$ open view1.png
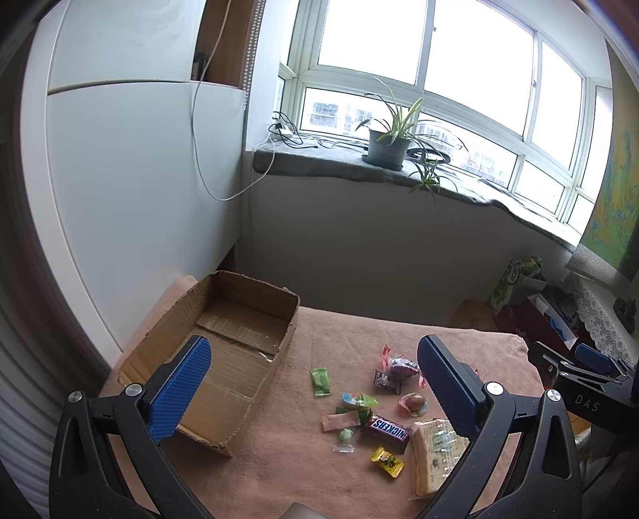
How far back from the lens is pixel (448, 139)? approx. 1211 mm
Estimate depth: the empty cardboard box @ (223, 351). approx. 336 mm
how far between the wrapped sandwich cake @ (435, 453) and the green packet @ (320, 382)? approx. 193 mm
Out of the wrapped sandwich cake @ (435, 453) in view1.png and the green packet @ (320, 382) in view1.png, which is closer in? the wrapped sandwich cake
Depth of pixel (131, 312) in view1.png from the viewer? approx. 327 mm
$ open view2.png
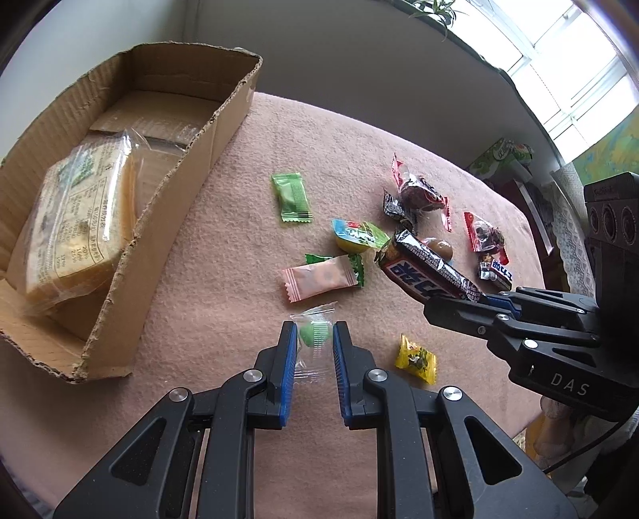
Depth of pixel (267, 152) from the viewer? approx. 194 mm
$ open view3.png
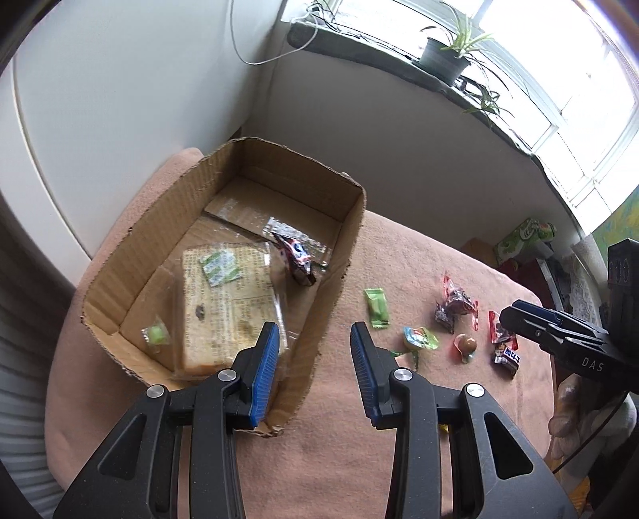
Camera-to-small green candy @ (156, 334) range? approx. 168 mm
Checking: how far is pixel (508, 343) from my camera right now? approx. 295 mm
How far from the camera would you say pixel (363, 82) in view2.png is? approx. 543 mm
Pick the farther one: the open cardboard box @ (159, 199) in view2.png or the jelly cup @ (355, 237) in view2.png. the jelly cup
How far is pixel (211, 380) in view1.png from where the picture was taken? approx. 294 mm
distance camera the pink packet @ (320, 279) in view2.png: approx. 161 mm
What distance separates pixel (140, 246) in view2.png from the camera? approx. 83 mm
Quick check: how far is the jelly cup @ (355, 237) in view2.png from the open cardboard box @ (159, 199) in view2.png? approx. 123 mm
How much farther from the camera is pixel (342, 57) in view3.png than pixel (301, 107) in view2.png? 212 mm
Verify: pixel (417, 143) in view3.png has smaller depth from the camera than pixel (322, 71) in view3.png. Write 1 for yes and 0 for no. 0
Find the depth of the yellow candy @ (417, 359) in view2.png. approx. 160 mm
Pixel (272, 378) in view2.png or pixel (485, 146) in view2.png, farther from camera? pixel (485, 146) in view2.png
